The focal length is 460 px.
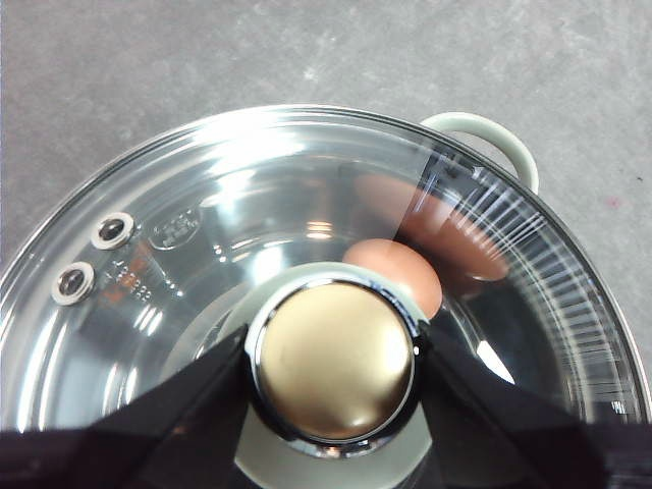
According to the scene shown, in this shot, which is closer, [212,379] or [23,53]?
[212,379]

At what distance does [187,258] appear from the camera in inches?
8.93

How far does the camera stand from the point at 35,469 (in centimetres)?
6.1

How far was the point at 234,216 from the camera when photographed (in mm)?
225

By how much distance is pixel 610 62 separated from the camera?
424 millimetres

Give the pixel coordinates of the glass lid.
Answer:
(254, 195)

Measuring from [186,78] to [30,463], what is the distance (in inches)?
14.56

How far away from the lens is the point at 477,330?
24.2 cm

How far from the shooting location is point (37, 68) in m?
0.377

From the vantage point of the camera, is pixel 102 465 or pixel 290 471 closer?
pixel 102 465

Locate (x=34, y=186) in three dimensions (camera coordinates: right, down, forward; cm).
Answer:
(-21.7, -4.2, 33.7)

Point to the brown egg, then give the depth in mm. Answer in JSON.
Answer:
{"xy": [401, 270], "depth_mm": 246}

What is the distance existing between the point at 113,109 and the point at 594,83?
0.409 m

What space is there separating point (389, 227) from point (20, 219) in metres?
0.263

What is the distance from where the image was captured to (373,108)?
1.263 ft

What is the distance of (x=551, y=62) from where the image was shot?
420 millimetres

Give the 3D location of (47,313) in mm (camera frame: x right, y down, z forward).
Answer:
(-110, 26, 179)

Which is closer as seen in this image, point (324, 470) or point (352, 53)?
point (324, 470)

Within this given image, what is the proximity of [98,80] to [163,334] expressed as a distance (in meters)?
0.250
